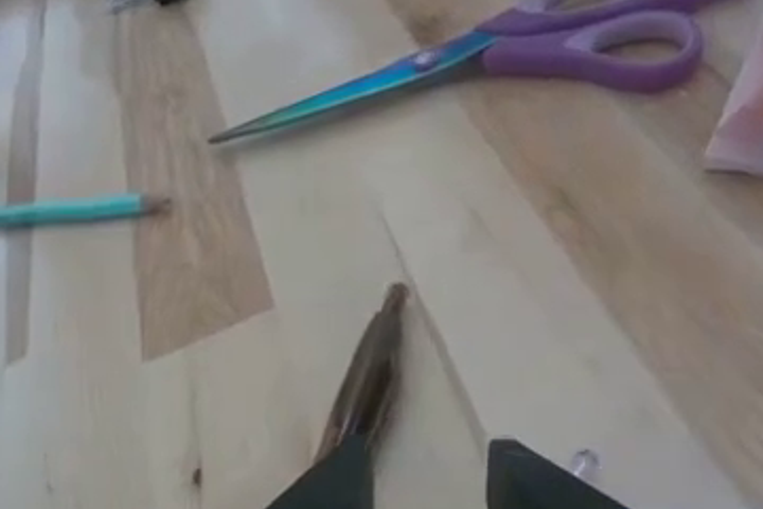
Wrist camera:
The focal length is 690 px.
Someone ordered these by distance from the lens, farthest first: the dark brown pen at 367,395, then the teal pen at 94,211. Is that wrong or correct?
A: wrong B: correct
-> A
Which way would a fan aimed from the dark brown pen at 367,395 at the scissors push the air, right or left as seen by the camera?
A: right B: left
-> A
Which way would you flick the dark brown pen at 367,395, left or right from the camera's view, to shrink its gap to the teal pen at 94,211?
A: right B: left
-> B
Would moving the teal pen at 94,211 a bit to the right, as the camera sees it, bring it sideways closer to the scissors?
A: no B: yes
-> B
